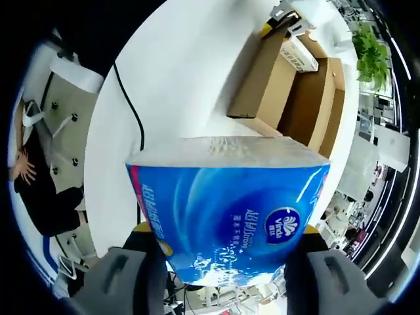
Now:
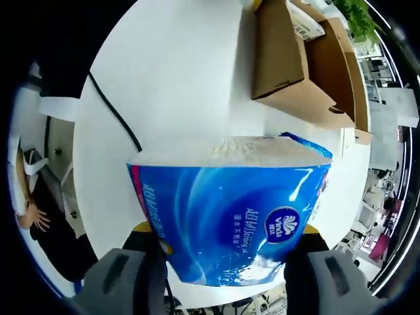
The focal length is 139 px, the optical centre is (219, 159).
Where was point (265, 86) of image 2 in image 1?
[236, 110]
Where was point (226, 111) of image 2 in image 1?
[204, 121]
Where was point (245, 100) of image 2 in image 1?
[219, 114]
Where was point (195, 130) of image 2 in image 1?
[181, 130]
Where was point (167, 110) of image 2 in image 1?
[166, 112]
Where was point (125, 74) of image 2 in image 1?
[141, 77]
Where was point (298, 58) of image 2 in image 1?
[260, 101]
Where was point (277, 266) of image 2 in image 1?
moved
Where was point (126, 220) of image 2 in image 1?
[120, 180]
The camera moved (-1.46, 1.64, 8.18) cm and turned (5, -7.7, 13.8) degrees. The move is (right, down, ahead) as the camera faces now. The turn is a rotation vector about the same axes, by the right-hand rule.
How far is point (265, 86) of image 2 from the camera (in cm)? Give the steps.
Match in image 1: (236, 110)
Lens distortion: too large to triangulate
Estimated depth ≈ 14.3 cm
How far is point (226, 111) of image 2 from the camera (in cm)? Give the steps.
Match in image 1: (204, 121)
Lens distortion: small
Without the rotation = (204, 121) rotated by (-5, 7.7, -13.8) degrees = (216, 136)
Disparity in y = 136 - 111 = 25 px
Pixels from centre = 136 - 159 = -23 px
Depth = (focal length * move down - pixels from centre * move ahead) / disparity = (139 * 1.64 - (-23) * 8.18) / 25 = (227.96 - (-188.14)) / 25 = 416.1 / 25 = 16.6 cm
